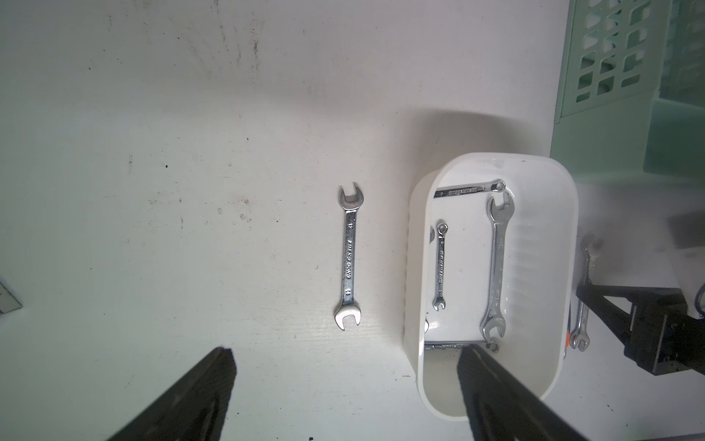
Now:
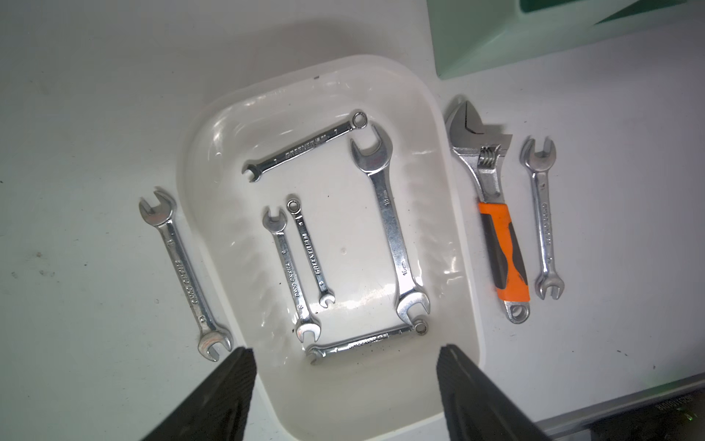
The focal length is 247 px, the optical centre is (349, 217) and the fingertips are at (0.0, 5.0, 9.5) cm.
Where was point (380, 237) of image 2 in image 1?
[486, 269]
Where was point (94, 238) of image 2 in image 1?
[293, 203]
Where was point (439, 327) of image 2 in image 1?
[508, 349]
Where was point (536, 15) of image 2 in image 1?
[649, 174]
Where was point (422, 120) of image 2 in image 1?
[559, 204]
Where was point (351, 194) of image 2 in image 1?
[478, 233]
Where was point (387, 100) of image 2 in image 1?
[530, 182]
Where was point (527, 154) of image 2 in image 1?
[587, 243]
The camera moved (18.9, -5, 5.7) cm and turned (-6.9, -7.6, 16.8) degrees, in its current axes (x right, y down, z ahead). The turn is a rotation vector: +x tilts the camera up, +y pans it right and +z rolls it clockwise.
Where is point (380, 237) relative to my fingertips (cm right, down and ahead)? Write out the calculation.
In image 1: (486, 269)
Lens distortion: small
Without the rotation = (486, 269) rotated by (6.9, 7.6, -16.8) degrees = (537, 192)
Shift in x = 537 - 380 = 157 px
Pixels from centre = 537 - 349 = 188 px
Depth = (focal length * move right - pixels from centre * move ahead) / shift = (247 * 18.9 - 188 * 5.7) / 157 = (4668.3 - 1071.6) / 157 = 3596.7 / 157 = 22.9 cm
Right of the camera ~ 2.8 cm
Down from the camera ~ 1.7 cm
From the fingertips = (right, down, depth) - fingertips = (2.8, 1.7, 22.9) - (0.0, 5.0, 9.5) = (2.8, -3.3, 13.4) cm
Would closing now pinch that exact spot? no
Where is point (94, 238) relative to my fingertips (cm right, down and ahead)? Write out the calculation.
In image 1: (293, 203)
Lens distortion: small
Without the rotation = (293, 203) rotated by (6.9, 7.6, -16.8) degrees = (320, 186)
Shift in x = 320 - 94 = 226 px
Pixels from centre = 320 - 349 = -29 px
Depth = (focal length * move right - pixels from centre * move ahead) / shift = (247 * 18.9 - (-29) * 5.7) / 226 = (4668.3 - (-165.3)) / 226 = 4833.6 / 226 = 21.4 cm
Right of the camera ~ -22.2 cm
Down from the camera ~ 1.7 cm
From the fingertips = (right, down, depth) - fingertips = (-22.2, 1.7, 21.4) - (0.0, 5.0, 9.5) = (-22.2, -3.3, 11.9) cm
Would closing now pinch that exact spot? no
